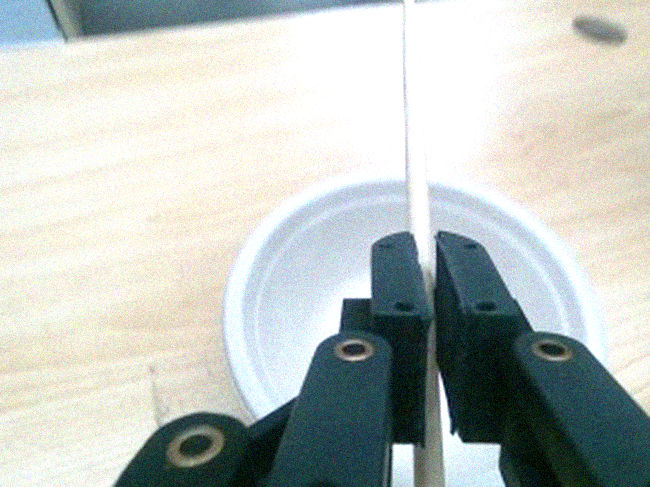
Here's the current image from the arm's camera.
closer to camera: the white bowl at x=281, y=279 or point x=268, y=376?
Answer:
point x=268, y=376
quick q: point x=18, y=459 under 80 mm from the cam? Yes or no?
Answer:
no
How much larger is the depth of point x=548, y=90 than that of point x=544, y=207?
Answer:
75 mm
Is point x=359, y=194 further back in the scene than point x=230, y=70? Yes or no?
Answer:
no
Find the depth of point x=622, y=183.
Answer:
275 mm
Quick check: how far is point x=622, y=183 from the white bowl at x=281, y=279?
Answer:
221 mm
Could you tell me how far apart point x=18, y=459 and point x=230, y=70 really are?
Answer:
248 mm
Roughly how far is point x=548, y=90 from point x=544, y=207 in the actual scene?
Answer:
124 mm
